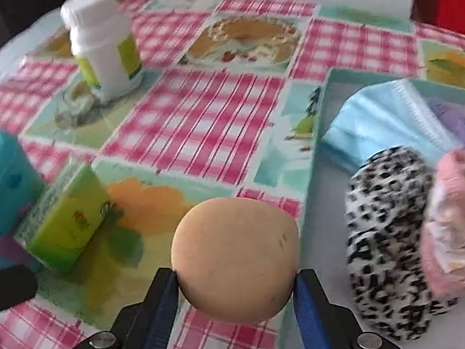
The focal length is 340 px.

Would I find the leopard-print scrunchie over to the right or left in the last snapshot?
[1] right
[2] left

[1]

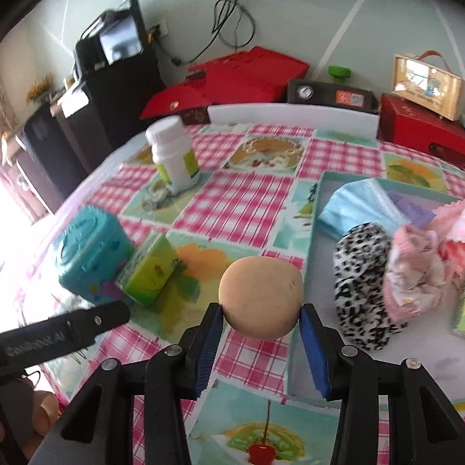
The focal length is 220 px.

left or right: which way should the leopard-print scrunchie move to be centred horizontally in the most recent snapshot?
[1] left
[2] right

[1]

